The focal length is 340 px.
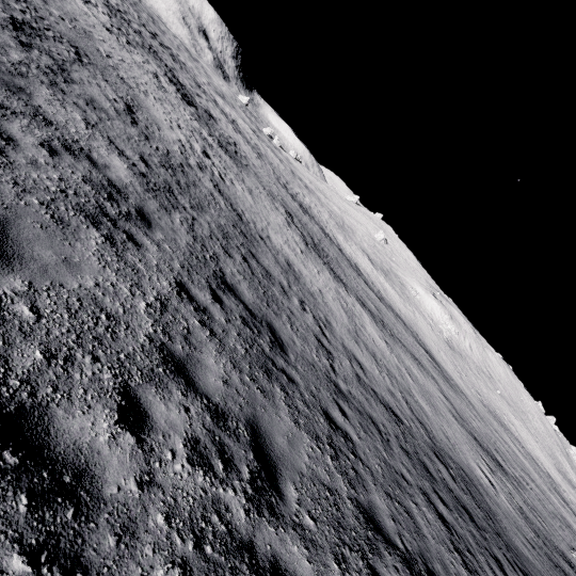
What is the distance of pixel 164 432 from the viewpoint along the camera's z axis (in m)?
3.68

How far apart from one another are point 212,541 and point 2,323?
111 inches

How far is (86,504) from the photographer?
102 inches

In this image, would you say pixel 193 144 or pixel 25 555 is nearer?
pixel 25 555

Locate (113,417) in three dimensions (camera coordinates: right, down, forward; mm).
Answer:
(-1700, 1279, 3367)

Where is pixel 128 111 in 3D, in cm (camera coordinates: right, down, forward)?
(-584, -647, 1338)

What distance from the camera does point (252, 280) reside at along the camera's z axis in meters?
10.5

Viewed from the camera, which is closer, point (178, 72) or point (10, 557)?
point (10, 557)

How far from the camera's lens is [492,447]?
84.0 feet

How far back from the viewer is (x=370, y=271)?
5081 centimetres

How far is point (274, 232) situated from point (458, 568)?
15.6m

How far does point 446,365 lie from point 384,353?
99.6 feet

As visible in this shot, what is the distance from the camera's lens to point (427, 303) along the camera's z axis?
63067mm

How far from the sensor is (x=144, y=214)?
797 cm

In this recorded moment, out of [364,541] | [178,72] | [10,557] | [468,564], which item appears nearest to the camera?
[10,557]

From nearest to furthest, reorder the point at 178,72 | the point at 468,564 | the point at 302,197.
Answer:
the point at 468,564
the point at 178,72
the point at 302,197

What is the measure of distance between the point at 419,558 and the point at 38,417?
6.37 metres

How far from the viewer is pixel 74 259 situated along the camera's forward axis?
4.82 m

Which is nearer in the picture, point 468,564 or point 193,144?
point 468,564

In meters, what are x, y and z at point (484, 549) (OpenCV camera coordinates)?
(5.33, 7.09, 8.54)

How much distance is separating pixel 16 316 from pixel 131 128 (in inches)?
423

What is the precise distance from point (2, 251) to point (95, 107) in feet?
29.3

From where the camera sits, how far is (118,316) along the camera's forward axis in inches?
181
